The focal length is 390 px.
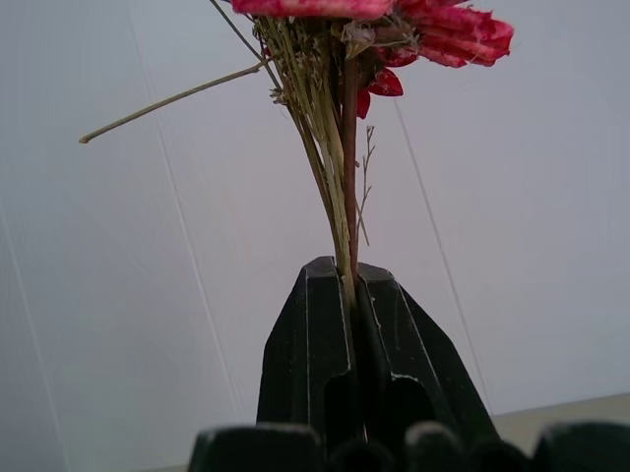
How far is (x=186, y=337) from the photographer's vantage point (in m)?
0.654

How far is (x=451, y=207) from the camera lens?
538 mm

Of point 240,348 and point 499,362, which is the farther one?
point 240,348

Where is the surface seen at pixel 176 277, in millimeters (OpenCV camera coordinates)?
(-228, 74, 659)

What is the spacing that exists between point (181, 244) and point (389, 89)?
1.984 feet

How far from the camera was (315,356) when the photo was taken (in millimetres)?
63

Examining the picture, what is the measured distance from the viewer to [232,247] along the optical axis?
2.060 feet

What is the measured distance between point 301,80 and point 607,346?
1.899 ft

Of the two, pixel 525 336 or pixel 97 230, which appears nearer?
pixel 525 336

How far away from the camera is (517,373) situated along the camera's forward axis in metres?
0.518

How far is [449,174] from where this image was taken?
0.536 metres

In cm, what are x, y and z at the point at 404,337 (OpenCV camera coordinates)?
(1.6, 1.8, 6.7)

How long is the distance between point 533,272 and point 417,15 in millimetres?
515

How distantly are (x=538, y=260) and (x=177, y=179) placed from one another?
1.823 feet

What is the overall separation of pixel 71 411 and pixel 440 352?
87.3 centimetres

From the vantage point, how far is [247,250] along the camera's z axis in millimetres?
621

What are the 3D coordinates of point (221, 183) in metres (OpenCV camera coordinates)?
(-0.145, -0.082, 0.629)

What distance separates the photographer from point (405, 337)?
0.067m

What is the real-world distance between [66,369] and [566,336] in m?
0.836

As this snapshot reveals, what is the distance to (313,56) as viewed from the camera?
0.088 m
